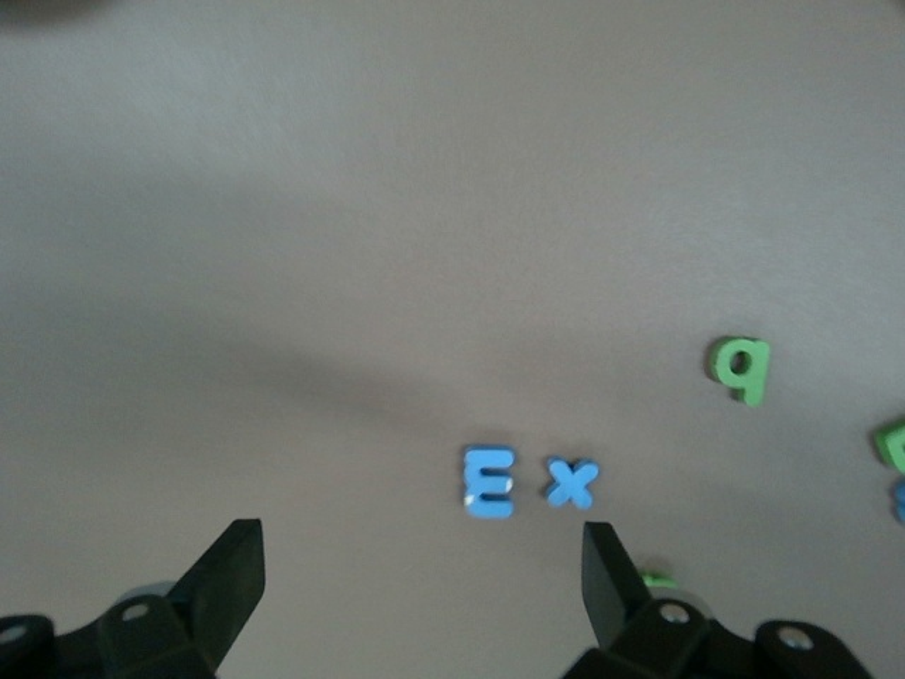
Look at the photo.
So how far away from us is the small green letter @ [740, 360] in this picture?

26.3 cm

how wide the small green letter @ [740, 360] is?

2.7 cm

